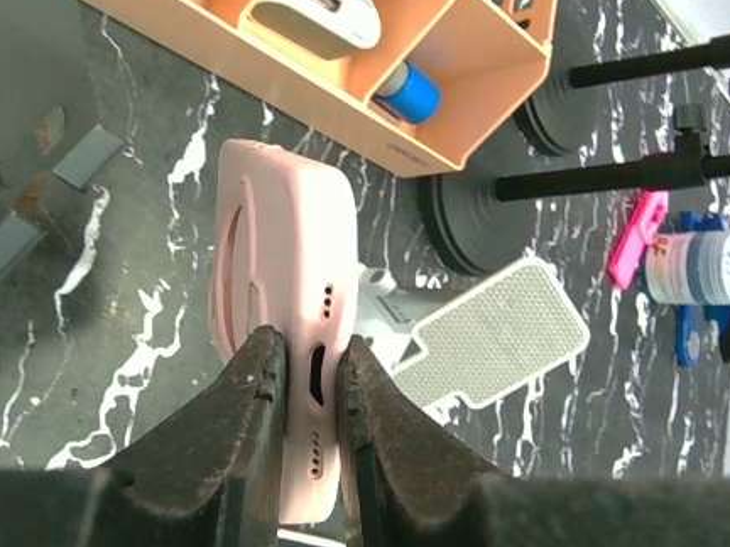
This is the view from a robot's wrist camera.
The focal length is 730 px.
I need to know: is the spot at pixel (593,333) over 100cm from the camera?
No
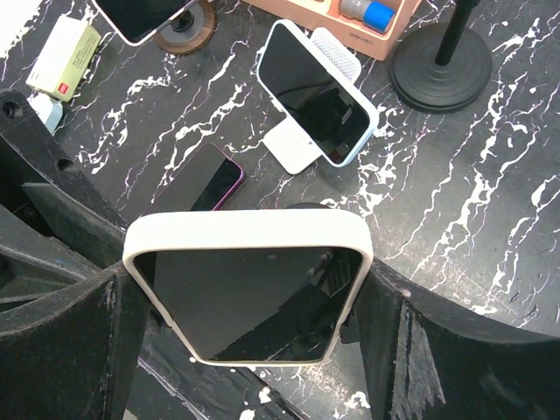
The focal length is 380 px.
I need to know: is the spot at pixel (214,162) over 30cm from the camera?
Yes
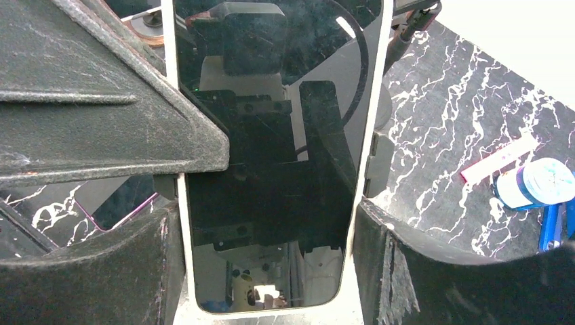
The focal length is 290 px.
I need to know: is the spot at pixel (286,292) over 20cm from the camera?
No
